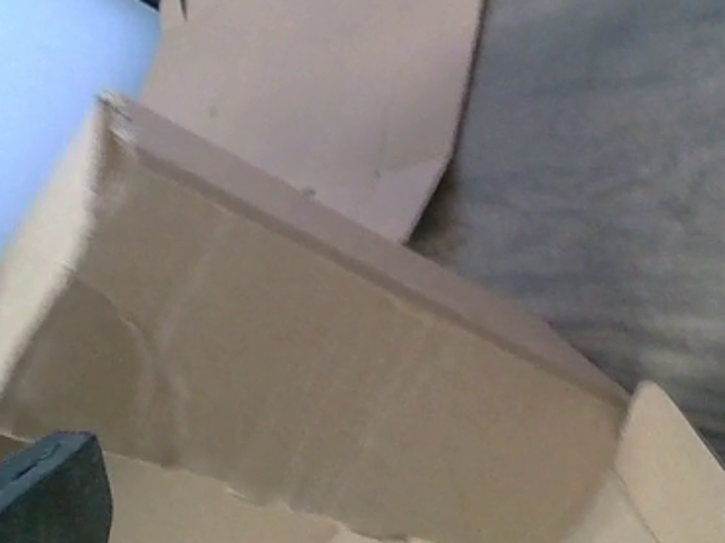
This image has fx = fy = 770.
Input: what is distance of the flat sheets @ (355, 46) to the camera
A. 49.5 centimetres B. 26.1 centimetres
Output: A.
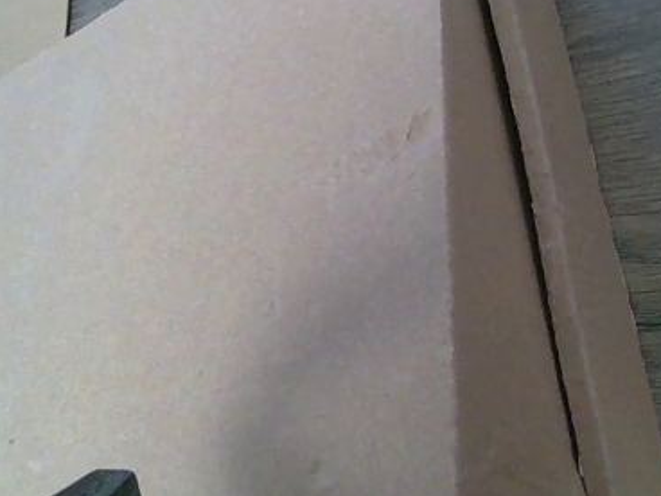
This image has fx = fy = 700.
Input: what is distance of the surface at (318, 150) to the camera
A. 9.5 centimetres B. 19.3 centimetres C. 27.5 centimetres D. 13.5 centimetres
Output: D.
